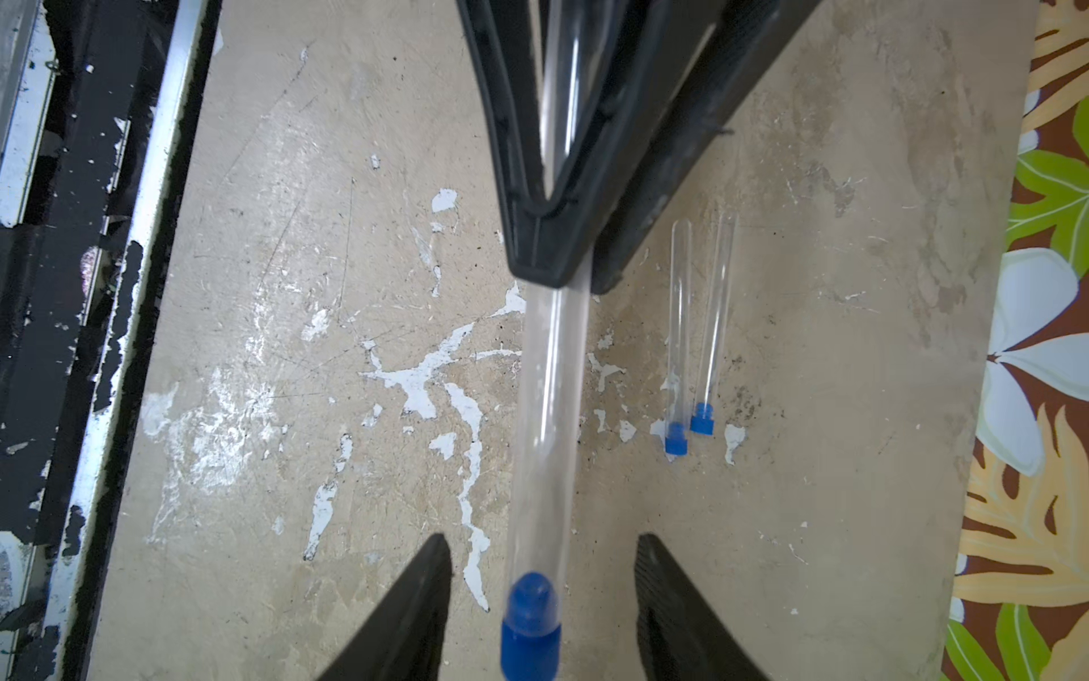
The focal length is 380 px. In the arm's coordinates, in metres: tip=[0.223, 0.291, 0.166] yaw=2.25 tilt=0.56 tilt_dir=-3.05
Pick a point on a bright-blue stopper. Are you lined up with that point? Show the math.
Bright-blue stopper: pixel (530, 616)
Spot straight below the gripper: (544, 557)
Offset right in the picture ≈ -0.005 m
Offset up in the picture ≈ -0.010 m
Picture right, in the arm's axes = (cos(yaw), sin(yaw)) = (cos(2.25), sin(2.25)) = (-0.628, 0.778)
Picture up, in the arm's axes = (-sin(yaw), cos(yaw)) = (-0.778, -0.628)
Move = offset right * picture right + offset up * picture up = -0.005 * (-0.628, 0.778) + (-0.010) * (-0.778, -0.628) = (0.011, 0.002) m
New position = tip + move = (0.223, 0.291) + (0.011, 0.002) = (0.234, 0.293) m
Length of the move = sqrt(0.011^2 + 0.002^2) = 0.011 m
Lined up (within 0.02 m)? 0.011 < 0.02, so yes
